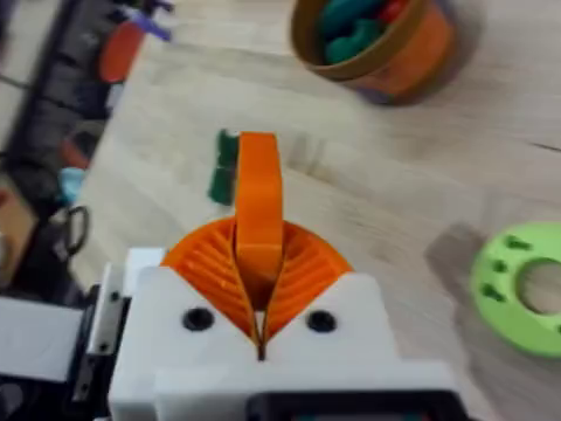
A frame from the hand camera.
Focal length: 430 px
Report the depth value at the spot at pixel (337, 167). No need to be exact.
Answer:
The camera is 46 centimeters from the spot at pixel (337, 167).
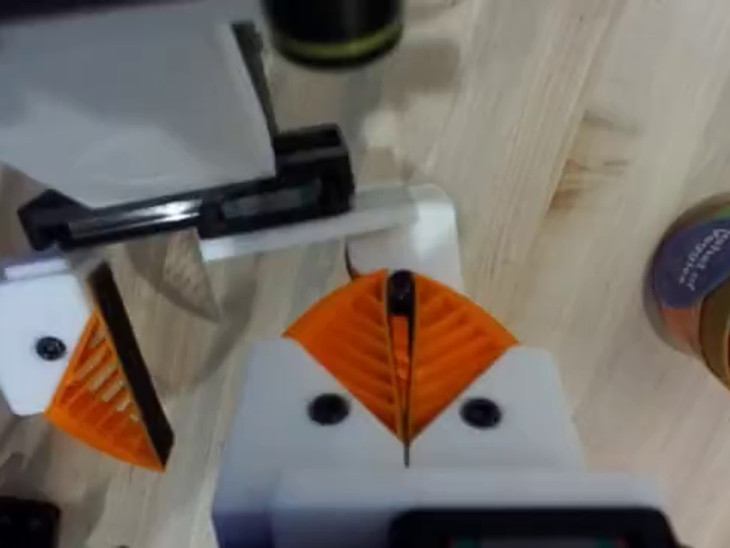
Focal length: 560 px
Report the depth value at the spot at pixel (107, 465). No need to be exact.
Answer:
The camera is 43 centimeters from the spot at pixel (107, 465).
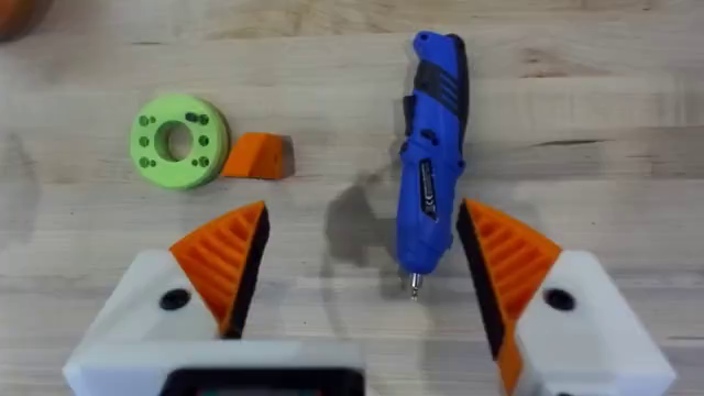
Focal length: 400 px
Report the depth value at the spot at pixel (58, 279). No need to be exact.
Answer:
The camera is 40 centimeters from the spot at pixel (58, 279).
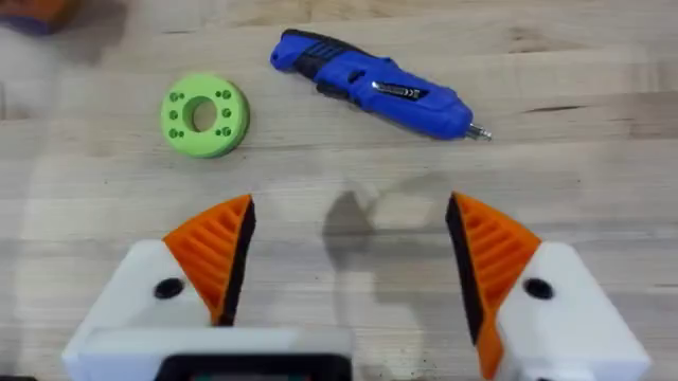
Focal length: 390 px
Report the depth value at the screwdriver at (371, 86). No need to be exact.
Answer:
The camera is 36 centimeters from the screwdriver at (371, 86).
